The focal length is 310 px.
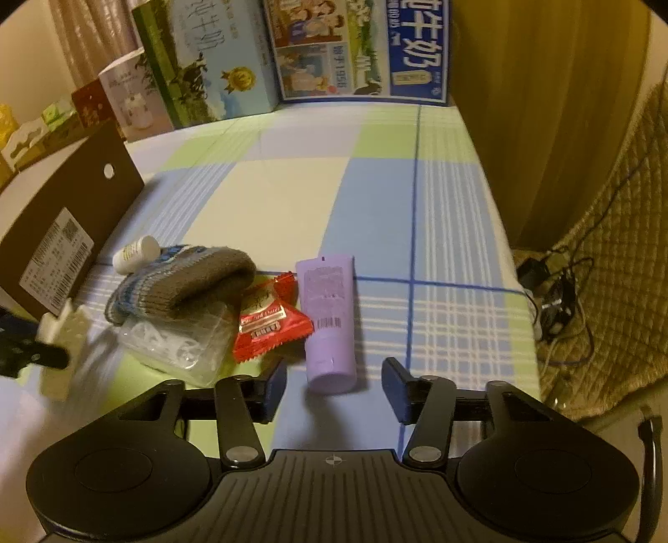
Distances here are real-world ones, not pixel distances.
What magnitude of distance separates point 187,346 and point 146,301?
0.039m

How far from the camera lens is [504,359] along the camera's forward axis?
0.591 feet

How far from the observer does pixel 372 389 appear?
0.182 metres

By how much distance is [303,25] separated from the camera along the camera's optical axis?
1.118 feet

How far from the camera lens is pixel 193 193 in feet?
1.089

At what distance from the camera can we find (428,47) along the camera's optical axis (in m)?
0.334

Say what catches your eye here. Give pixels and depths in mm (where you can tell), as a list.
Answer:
- clear plastic case [175,347]
- small white bottle [135,254]: 229 mm
- red snack packet [267,326]: 183 mm
- knitted brown-and-blue sock [183,284]: 172 mm
- lilac tube [327,322]: 185 mm

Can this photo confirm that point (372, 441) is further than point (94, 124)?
No

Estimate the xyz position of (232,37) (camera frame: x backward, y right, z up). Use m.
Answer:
(-0.333, -0.149, 0.373)

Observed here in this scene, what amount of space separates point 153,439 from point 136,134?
0.651 meters

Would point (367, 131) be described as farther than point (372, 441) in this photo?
Yes

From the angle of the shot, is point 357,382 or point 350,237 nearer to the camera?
point 357,382

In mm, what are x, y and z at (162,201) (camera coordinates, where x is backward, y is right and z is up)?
(-334, -211, 108)

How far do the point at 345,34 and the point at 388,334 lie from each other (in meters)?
0.427

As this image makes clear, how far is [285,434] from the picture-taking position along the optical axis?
0.170 metres

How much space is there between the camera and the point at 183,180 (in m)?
0.355

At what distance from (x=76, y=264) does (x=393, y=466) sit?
0.367m

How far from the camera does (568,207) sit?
60.4cm
